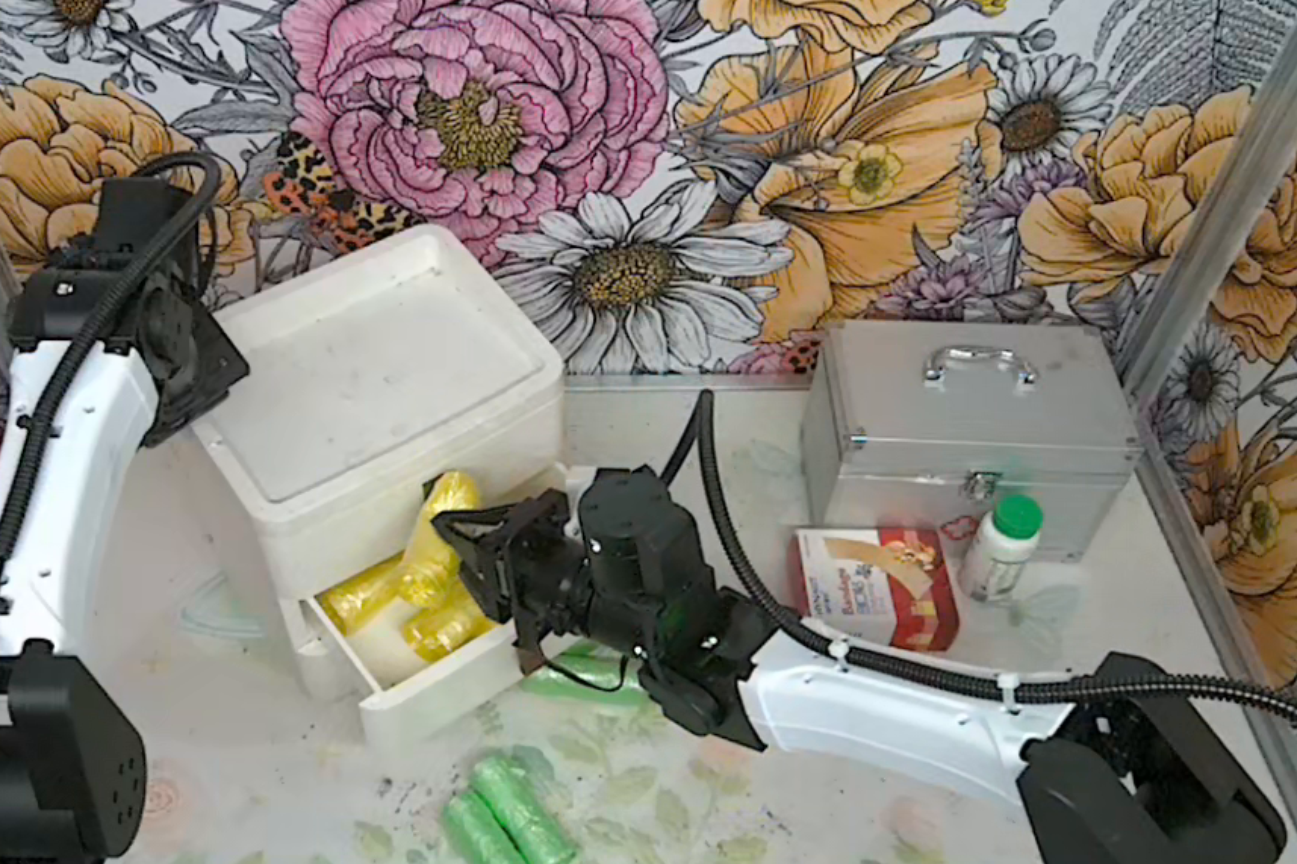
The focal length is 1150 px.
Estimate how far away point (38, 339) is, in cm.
60.0
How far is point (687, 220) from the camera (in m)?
1.122
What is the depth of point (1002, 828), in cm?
93.0
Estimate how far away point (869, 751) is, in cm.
60.3
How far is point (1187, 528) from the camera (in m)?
1.182
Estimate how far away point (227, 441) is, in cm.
85.1
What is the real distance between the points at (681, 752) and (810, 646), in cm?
37.2
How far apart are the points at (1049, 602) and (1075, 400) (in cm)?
18.9
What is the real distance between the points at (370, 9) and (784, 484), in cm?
58.7
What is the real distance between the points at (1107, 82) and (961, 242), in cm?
19.3
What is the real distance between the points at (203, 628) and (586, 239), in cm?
52.1
